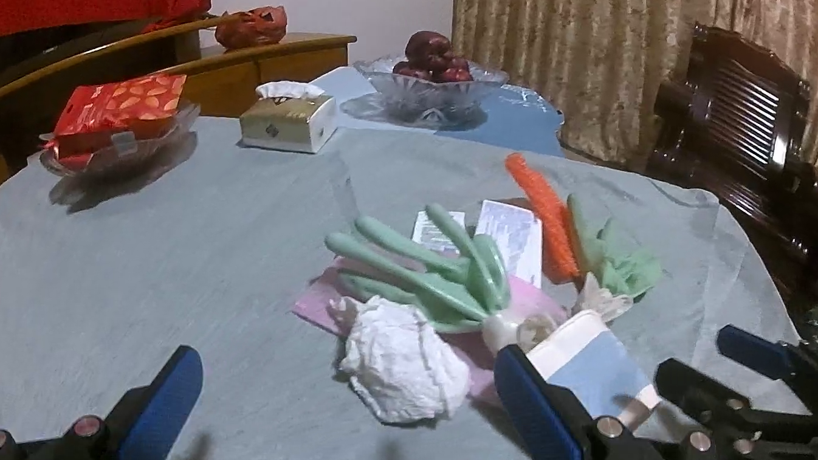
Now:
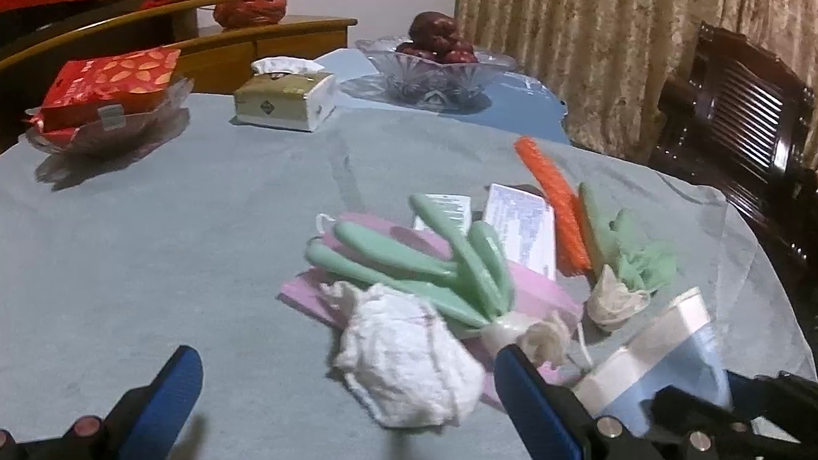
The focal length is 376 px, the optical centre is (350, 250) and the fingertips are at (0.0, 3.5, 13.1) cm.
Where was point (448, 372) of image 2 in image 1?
[437, 370]
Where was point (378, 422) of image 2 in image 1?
[379, 418]
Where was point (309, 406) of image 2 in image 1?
[316, 406]
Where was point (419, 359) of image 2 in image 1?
[411, 359]
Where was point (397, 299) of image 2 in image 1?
[392, 309]
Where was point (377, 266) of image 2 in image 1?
[379, 277]
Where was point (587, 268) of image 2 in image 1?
[575, 275]
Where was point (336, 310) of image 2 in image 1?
[341, 321]
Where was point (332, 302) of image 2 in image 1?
[338, 315]
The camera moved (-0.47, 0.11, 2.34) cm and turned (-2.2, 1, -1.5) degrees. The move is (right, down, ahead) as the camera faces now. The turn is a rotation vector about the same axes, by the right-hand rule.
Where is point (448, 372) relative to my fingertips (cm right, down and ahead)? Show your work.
Same point in image 1: (437, 370)
Lens distortion: small
Corrected for the turn = (437, 370) rotated by (2.2, -1, 1.5) degrees = (426, 356)
Parallax in x = 426 − 448 = -22 px
Pixels from centre = 426 − 350 = 76 px
Depth = (focal length × move right − pixels from centre × move ahead) / parallax = (376 × (-0.47) − 76 × 2.34) / (-22) = (-176.72 − 177.84) / (-22) = -354.56 / (-22) = 16.1 cm
Right of the camera ≈ 4.4 cm
Down from the camera ≈ 5.6 cm
Offset = (right, down, depth) − fingertips = (4.4, 5.6, 16.1) − (0.0, 3.5, 13.1) = (4.4, 2.1, 3.0) cm
Between the fingers? no
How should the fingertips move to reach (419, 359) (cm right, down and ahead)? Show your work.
Same point in image 1: (411, 359)
Lens distortion: small
Corrected for the turn = (411, 359) rotated by (2.2, -1, 1.5) degrees = (401, 345)
Parallax in x = 401 − 419 = -18 px
Pixels from centre = 401 − 350 = 51 px
Depth = (focal length × move right − pixels from centre × move ahead) / parallax = (376 × (-0.47) − 51 × 2.34) / (-18) = (-176.72 − 119.34) / (-18) = -296.06 / (-18) = 16.4 cm
Right of the camera ≈ 3.1 cm
Down from the camera ≈ 5.0 cm
Offset = (right, down, depth) − fingertips = (3.1, 5.0, 16.4) − (0.0, 3.5, 13.1) = (3.1, 1.5, 3.3) cm
Between the fingers? no
